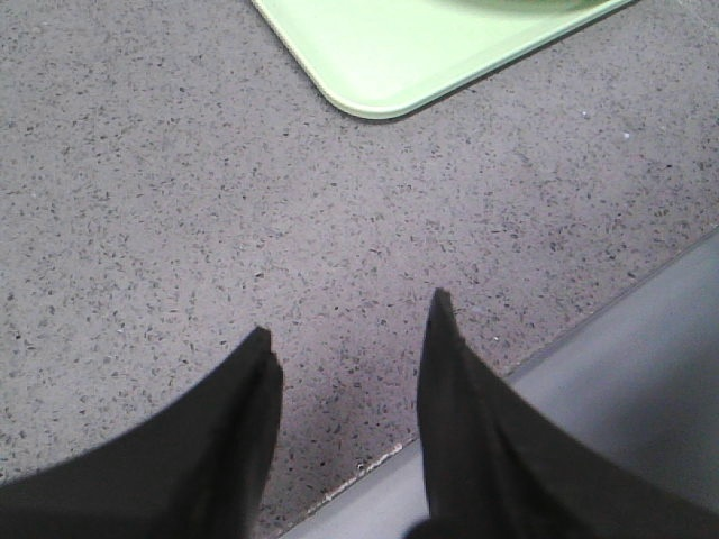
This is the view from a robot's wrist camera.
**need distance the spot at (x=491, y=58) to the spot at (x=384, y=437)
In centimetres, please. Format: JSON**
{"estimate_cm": 21.3}

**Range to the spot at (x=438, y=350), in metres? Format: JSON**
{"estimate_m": 0.121}

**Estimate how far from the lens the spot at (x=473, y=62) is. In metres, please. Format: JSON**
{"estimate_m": 0.315}

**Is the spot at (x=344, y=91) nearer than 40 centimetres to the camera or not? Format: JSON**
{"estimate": true}

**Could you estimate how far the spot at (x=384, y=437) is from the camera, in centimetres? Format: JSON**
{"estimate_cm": 22.6}

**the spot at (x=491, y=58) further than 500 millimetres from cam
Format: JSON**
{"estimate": false}

